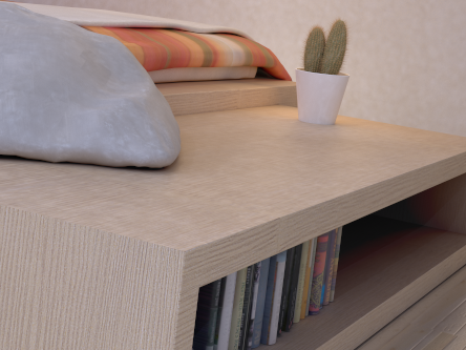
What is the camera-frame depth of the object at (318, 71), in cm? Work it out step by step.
Edge pixels: (334, 21), (333, 124)
Actual size across the view ≈ 26.7 cm
Size in pixels = √((334 - 333)² + (124 - 21)²) = 103 px
Focal length ≈ 930 px
Distance = focal length × actual size / size in pixels = 930 × 26.7 / 103 = 241.1 cm
